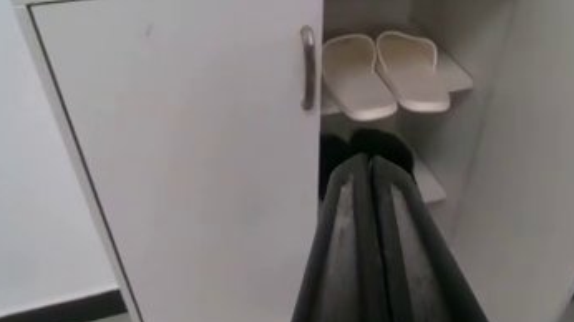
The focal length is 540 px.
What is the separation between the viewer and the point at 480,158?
0.791 metres

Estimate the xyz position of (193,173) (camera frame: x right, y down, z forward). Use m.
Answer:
(-0.102, 0.014, 0.610)

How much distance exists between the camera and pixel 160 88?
0.532 m

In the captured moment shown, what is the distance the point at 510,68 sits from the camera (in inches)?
26.97

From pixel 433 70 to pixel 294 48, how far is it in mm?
296

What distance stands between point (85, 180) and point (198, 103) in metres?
0.137

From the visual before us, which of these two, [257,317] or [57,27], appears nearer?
[57,27]

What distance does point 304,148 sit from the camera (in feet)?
2.100

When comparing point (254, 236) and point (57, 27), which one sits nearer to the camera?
point (57, 27)

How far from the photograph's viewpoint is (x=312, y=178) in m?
0.676

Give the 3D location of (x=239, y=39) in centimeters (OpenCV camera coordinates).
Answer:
(-4.4, -11.4, 52.7)

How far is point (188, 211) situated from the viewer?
0.644 meters

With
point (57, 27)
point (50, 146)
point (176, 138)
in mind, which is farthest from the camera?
point (50, 146)

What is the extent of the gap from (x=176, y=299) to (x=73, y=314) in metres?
0.503

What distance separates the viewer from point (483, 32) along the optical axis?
721 mm

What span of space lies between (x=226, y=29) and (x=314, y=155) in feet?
0.650

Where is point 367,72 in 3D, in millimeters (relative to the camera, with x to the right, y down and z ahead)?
(110, -120, 747)

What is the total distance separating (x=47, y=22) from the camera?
0.464m

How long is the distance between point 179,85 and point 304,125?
0.489 ft

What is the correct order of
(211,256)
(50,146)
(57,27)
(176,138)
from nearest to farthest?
(57,27) < (176,138) < (211,256) < (50,146)

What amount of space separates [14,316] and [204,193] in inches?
27.11

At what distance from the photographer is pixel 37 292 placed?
1.083m
